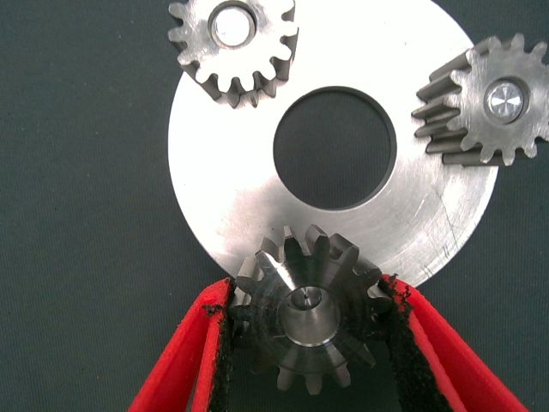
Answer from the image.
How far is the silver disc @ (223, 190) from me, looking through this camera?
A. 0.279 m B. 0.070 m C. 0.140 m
C.
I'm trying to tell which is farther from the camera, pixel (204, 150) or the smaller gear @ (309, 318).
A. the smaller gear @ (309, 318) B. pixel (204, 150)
B.
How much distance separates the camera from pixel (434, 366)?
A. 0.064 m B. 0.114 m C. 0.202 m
A.
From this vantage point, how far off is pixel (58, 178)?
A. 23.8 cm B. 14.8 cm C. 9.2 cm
B.
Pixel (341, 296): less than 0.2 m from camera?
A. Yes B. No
A.
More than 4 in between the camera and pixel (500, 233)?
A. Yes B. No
A.
